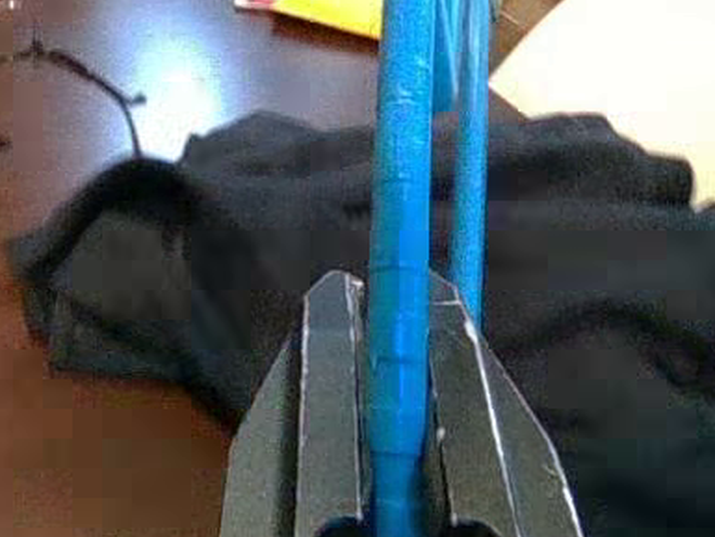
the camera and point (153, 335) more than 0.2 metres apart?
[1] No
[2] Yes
[2] Yes
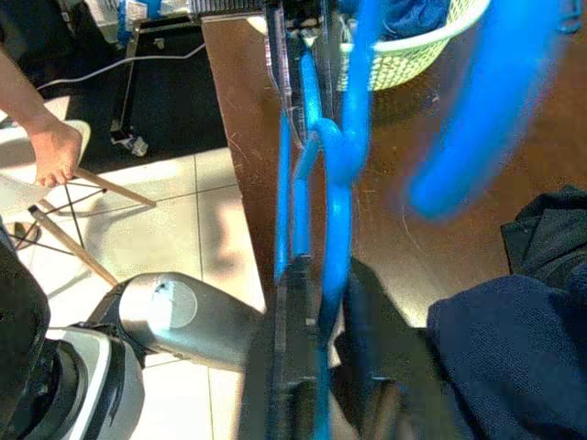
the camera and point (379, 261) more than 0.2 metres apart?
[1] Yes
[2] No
[1] Yes
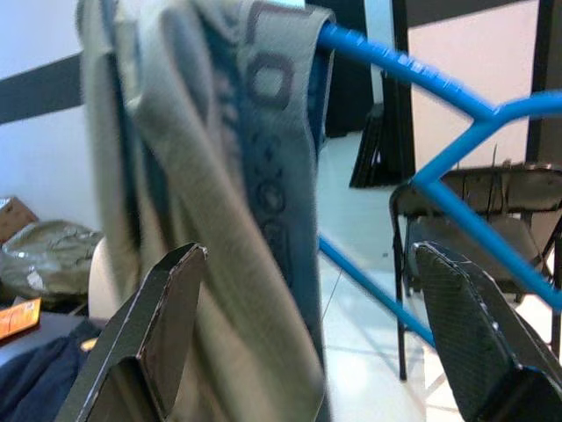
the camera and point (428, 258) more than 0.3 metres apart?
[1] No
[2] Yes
[1] No
